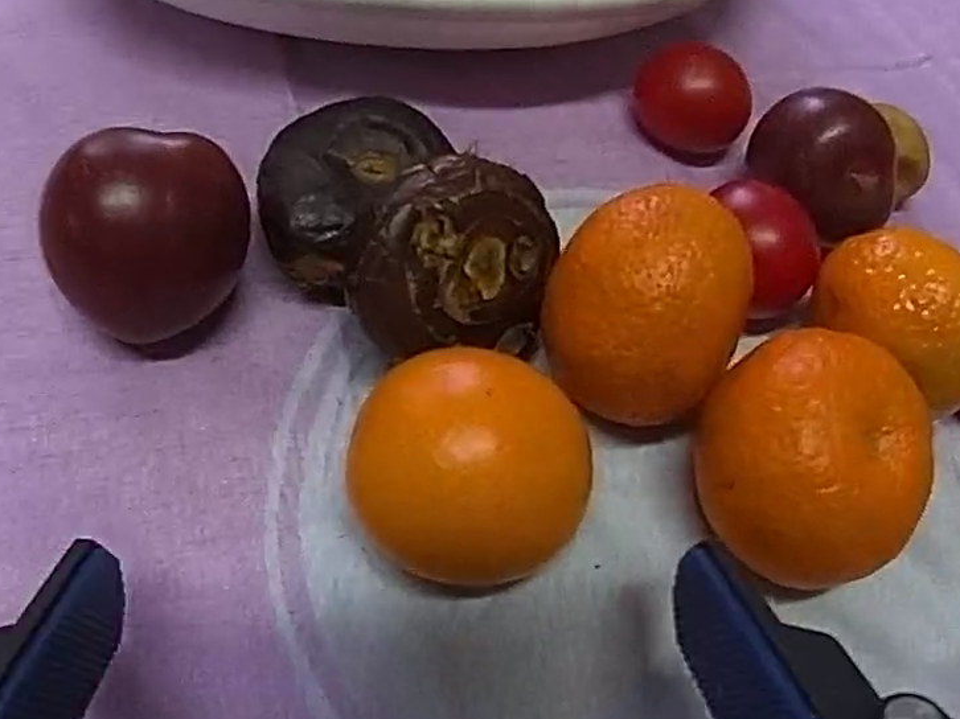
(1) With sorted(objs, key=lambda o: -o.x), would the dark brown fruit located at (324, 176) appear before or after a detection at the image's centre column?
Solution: after
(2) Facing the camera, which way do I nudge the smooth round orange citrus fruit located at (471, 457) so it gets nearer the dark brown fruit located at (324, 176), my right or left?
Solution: right
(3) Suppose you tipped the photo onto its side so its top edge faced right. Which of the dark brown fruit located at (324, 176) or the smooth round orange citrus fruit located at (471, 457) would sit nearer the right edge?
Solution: the dark brown fruit
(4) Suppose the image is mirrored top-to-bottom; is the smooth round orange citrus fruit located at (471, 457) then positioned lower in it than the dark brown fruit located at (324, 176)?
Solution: no
